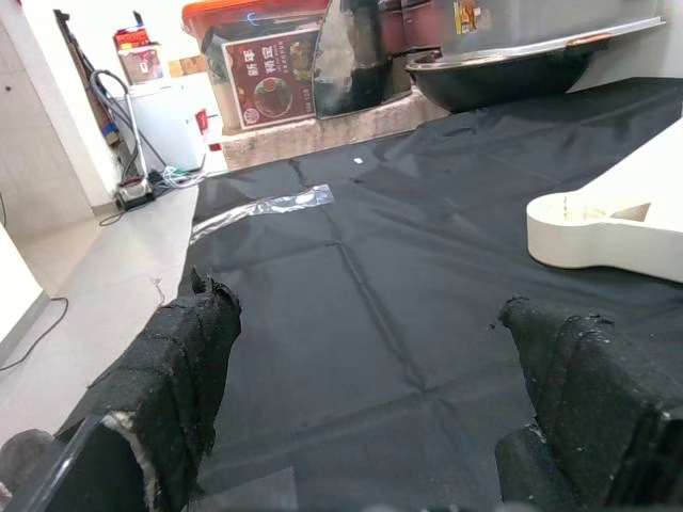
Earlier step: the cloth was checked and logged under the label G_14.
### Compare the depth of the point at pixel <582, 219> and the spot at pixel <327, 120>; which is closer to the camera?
the point at pixel <582, 219>

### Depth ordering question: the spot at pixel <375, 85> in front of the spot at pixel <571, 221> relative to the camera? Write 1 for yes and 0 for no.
0

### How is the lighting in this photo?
Bright, with washed-out areas at upper left

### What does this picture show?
Two dark, rough-covered gripper fingers reach over a surface draped in black cloth, with a white object on the right and containers, a box and a vacuum-like machine in the background.

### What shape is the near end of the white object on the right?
Its near end is rounded.

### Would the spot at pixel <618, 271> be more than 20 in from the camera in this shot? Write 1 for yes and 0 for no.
0

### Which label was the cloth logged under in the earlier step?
G_14

